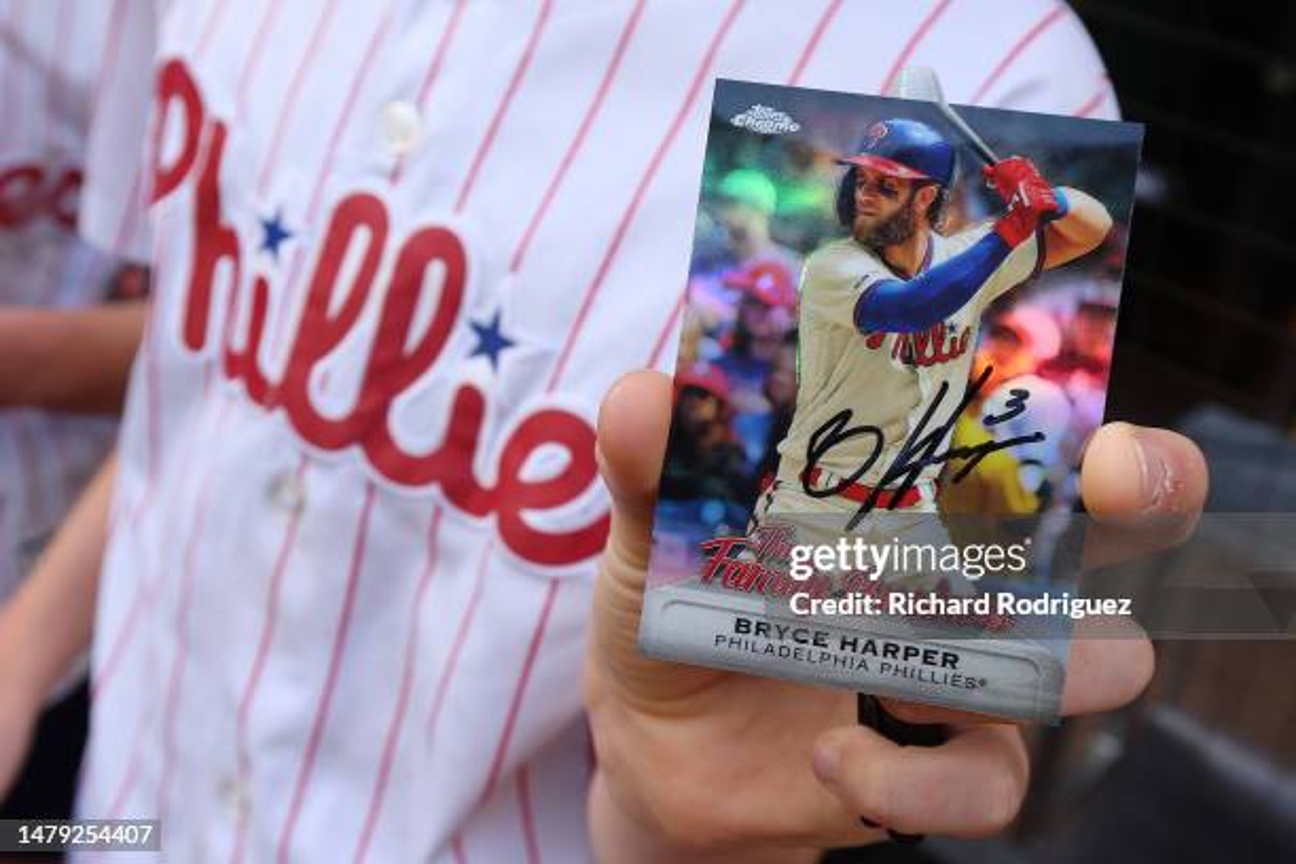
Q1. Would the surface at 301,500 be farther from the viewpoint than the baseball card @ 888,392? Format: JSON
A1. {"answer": true}

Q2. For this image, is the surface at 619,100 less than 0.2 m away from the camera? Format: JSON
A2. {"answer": false}

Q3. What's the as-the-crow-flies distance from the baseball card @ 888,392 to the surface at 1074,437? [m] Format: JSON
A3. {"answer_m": 0.028}

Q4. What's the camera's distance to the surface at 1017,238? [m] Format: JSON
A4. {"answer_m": 0.302}

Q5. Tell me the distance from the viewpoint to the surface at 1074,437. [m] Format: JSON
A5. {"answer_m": 0.303}

